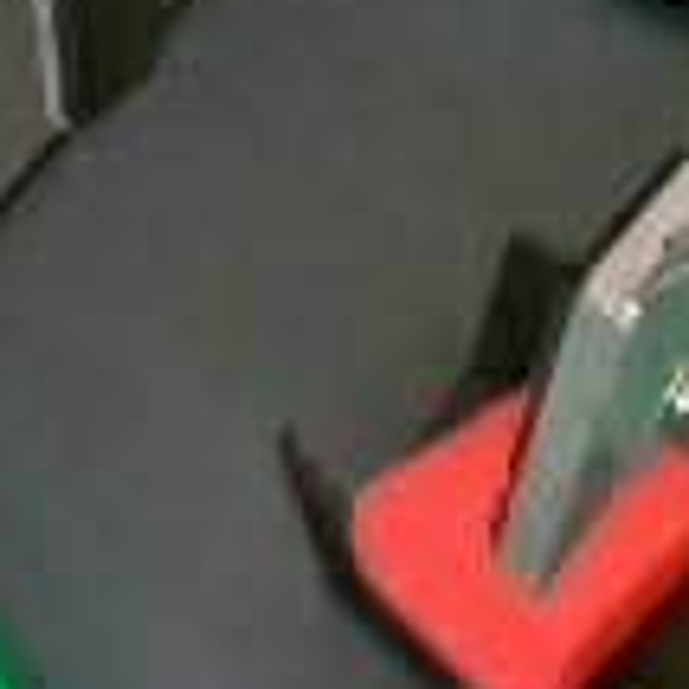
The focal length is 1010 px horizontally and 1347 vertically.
> How far off is the surface at (505, 80) from whoever took this picture?
16.7 in
> What's the camera depth reading for the surface at (589, 112)?
16.1 in
> closer one? the surface at (125, 627) / the surface at (415, 119)
the surface at (125, 627)
> Checking: how far is the surface at (415, 119) from the surface at (125, 627)?
7.6 in
> Where along the depth axis is the surface at (151, 460), counting from the camera?
14.8 in
> What distance is the surface at (531, 170) from the camera at?
15.8 in
> Find the real distance, not the image one, between the surface at (505, 80) and the surface at (589, 112).
1.4 in
